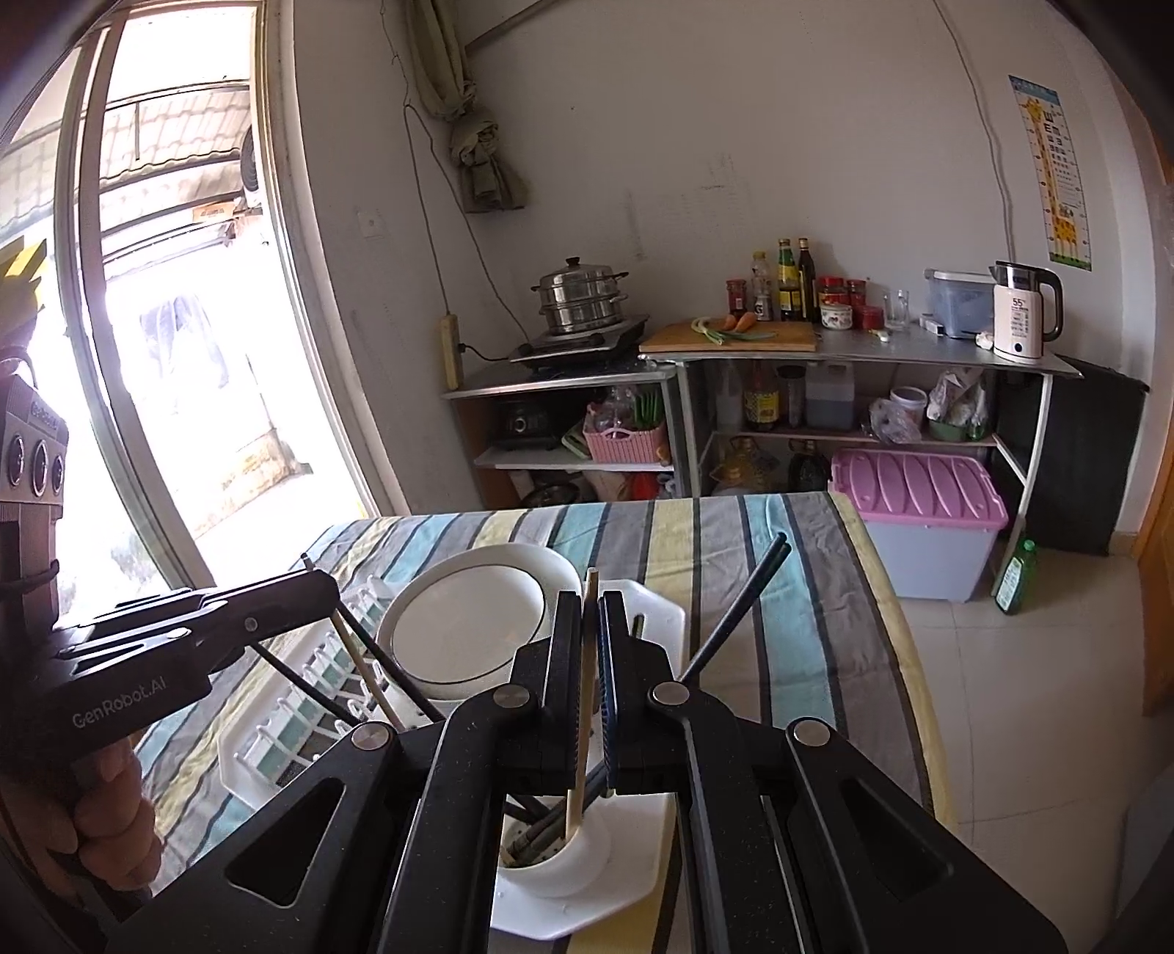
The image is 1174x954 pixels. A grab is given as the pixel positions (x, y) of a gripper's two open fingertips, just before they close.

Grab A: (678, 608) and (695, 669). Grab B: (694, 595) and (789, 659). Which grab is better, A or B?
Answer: B

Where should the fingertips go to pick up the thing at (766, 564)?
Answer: [[721, 598], [765, 652]]

